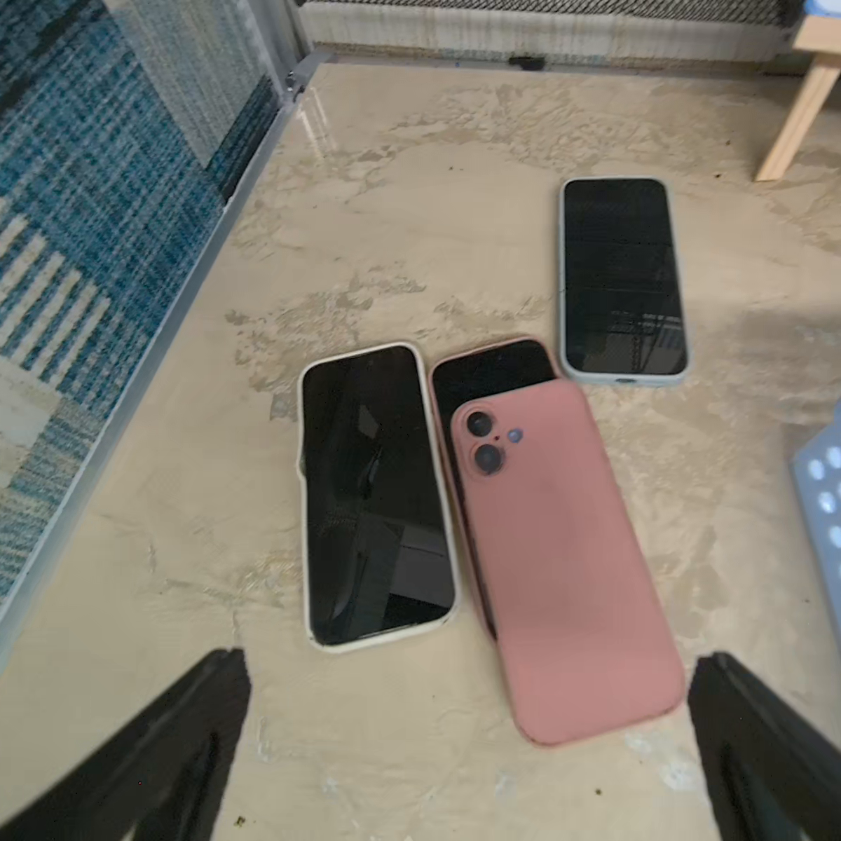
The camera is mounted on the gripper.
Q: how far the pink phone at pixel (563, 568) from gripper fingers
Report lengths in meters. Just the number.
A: 0.129
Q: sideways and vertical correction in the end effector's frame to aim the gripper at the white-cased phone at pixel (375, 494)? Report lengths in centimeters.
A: 5.2 left, then 6.1 down
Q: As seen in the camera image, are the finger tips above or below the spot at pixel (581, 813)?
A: above
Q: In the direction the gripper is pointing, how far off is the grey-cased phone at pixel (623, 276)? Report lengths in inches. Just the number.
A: 9.0
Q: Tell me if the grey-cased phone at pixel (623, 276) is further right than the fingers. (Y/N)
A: Y
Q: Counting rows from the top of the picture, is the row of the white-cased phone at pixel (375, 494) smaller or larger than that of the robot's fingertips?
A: smaller
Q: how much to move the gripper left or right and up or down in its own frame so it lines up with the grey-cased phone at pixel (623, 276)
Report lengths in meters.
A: 0.091 right, then 0.026 up
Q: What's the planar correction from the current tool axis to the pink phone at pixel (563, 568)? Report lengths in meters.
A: 0.041 right, then 0.071 down
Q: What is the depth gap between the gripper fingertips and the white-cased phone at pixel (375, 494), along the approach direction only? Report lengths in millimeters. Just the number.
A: 140
